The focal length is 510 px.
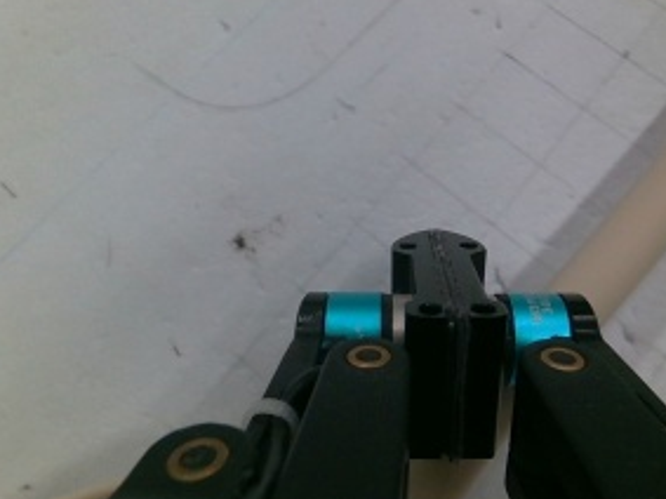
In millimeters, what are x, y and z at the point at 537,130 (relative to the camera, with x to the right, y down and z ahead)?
(50, -29, 120)

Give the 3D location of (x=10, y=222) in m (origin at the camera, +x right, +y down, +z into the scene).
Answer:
(-0.074, -0.006, 0.126)

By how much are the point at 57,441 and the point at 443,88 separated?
117 mm

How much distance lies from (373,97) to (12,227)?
0.090 m

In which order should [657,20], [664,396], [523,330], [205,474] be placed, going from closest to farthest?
[205,474], [523,330], [664,396], [657,20]

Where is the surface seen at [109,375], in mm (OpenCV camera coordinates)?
(-47, 27, 114)

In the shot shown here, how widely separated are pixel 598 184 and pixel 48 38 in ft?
0.469

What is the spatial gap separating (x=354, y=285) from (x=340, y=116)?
0.042 m

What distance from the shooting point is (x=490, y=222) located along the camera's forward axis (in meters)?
0.115

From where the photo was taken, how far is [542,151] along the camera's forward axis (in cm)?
11.9

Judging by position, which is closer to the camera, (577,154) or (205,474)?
(205,474)

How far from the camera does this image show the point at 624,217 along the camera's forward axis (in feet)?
0.369

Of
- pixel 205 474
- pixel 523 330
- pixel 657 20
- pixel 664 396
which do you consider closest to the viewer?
pixel 205 474

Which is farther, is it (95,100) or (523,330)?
(95,100)

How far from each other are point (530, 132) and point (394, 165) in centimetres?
3.4

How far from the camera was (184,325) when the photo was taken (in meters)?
0.116

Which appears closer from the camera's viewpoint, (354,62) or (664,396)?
(664,396)

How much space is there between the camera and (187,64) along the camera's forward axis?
133mm

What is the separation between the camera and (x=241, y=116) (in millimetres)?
128

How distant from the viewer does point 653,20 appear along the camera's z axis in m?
0.125

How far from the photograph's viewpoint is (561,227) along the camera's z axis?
0.372 ft

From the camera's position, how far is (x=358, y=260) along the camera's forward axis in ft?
0.380

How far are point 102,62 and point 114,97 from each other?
11 millimetres
